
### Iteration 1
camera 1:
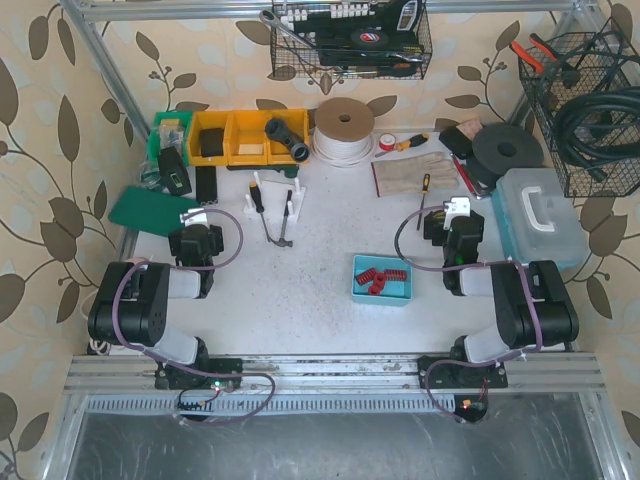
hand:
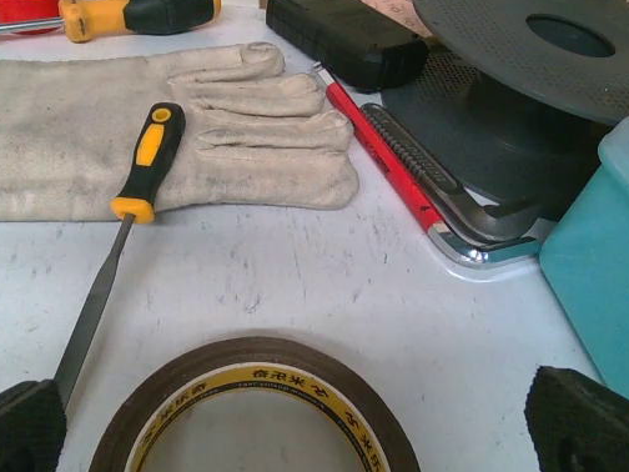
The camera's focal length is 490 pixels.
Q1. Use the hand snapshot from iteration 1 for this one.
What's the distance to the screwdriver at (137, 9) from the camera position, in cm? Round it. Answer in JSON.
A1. {"answer_cm": 30}

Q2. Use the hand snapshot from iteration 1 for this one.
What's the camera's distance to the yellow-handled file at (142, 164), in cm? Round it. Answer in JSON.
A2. {"answer_cm": 20}


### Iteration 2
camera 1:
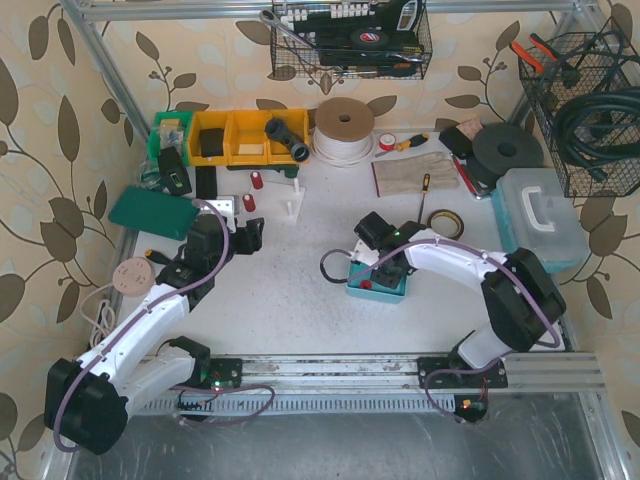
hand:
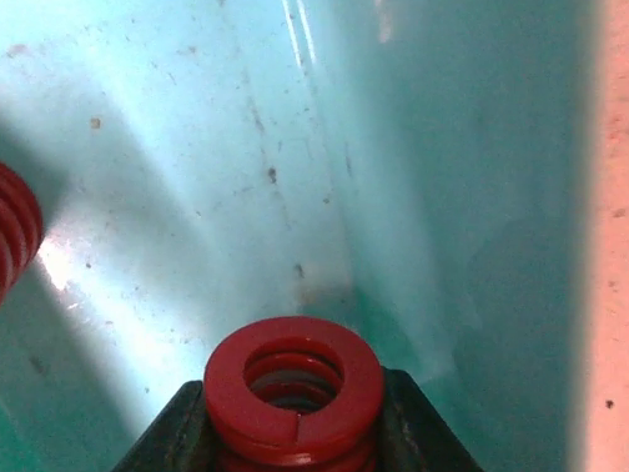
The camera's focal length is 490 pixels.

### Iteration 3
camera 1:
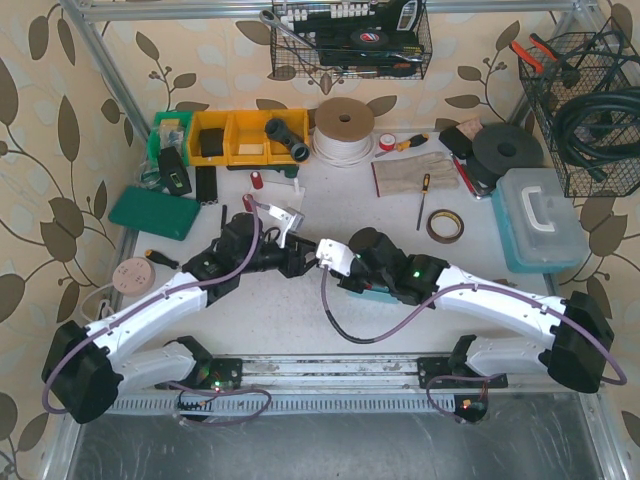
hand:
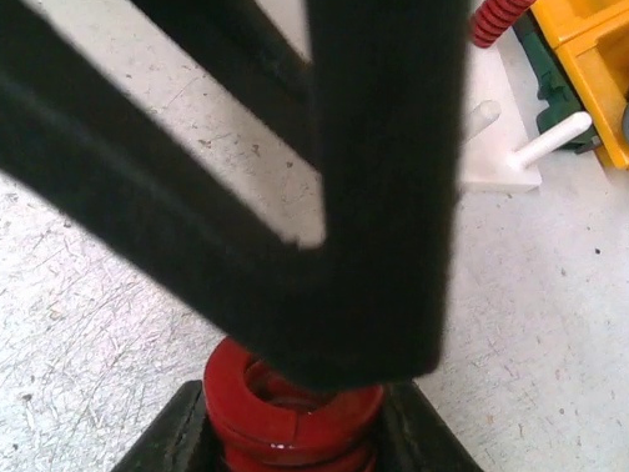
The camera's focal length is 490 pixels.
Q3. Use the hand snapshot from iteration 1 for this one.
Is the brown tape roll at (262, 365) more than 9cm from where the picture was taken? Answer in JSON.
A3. {"answer": true}

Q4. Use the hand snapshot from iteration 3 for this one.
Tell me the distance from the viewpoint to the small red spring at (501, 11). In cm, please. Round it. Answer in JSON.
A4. {"answer_cm": 38}

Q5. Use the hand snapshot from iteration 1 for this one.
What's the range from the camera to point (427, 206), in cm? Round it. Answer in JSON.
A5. {"answer_cm": 25}

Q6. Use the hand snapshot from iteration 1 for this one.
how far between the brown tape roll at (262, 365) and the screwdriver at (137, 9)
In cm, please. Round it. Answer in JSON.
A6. {"answer_cm": 25}

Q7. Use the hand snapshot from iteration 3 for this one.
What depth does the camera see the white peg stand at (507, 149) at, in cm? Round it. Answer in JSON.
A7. {"answer_cm": 38}

